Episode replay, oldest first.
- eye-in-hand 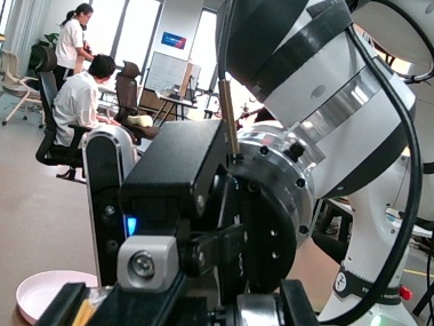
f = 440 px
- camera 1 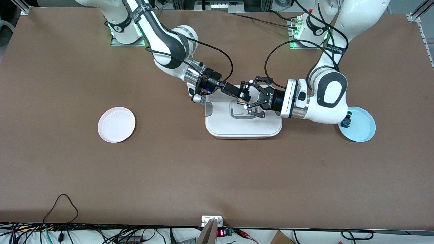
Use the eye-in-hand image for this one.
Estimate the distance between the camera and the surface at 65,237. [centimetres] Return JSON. {"value_cm": 99}
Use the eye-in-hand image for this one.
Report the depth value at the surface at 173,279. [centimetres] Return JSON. {"value_cm": 16}
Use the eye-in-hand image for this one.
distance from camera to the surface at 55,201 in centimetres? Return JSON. {"value_cm": 118}
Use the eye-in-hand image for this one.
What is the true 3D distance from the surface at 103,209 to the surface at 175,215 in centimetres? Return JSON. {"value_cm": 5}
